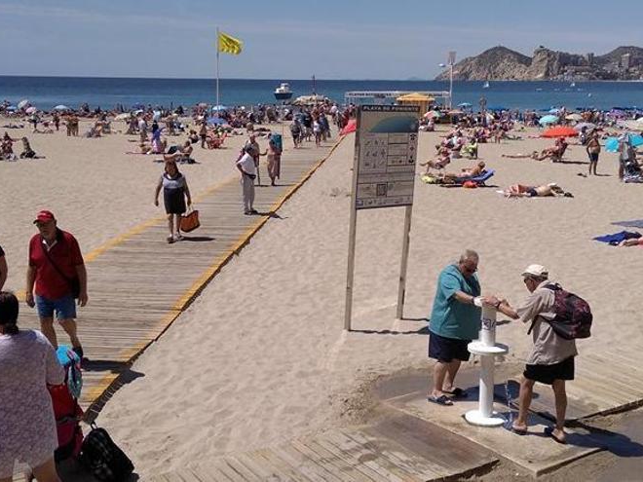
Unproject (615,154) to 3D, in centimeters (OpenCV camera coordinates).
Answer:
(1112, -328, 2971)

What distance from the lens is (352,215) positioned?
27.9ft

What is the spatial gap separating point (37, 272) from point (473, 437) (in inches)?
149

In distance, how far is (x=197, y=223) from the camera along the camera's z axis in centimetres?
1313

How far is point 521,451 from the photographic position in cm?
530

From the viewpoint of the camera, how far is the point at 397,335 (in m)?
8.29

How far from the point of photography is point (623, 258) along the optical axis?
11.8 m

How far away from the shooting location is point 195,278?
1014 centimetres

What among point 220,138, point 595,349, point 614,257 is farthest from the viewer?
point 220,138

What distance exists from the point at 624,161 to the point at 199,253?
14176 millimetres

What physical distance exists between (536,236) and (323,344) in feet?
22.4

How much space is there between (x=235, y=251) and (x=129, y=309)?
319 centimetres

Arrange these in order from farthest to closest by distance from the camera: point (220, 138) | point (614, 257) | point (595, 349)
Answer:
point (220, 138) > point (614, 257) > point (595, 349)

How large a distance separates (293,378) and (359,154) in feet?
8.00

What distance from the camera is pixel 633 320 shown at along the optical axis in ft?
28.5

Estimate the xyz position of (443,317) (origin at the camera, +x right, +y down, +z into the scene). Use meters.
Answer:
(0.95, 0.60, 6.17)

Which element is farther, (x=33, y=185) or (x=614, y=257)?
(x=33, y=185)

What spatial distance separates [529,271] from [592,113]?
153ft

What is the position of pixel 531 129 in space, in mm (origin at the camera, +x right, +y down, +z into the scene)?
(12174, -6499, 45707)

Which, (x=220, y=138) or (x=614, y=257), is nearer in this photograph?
(x=614, y=257)

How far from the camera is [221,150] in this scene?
99.7 ft

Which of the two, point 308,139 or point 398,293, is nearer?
point 398,293

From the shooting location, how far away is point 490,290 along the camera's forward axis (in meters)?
10.0
